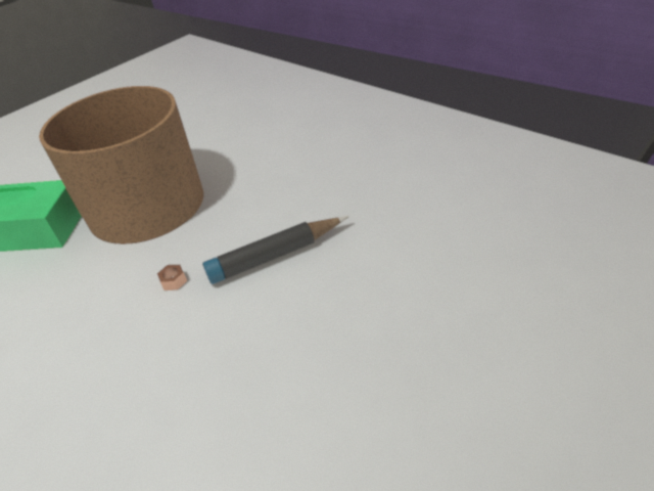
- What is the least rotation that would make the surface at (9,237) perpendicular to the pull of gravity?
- Approx. 90°
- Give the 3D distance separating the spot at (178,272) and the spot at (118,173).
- Approx. 7.7 centimetres
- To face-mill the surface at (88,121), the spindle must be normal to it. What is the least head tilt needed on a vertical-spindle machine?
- Approx. 89°
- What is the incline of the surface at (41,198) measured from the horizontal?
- Approx. 1°
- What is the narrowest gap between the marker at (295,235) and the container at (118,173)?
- Approx. 6.1 centimetres
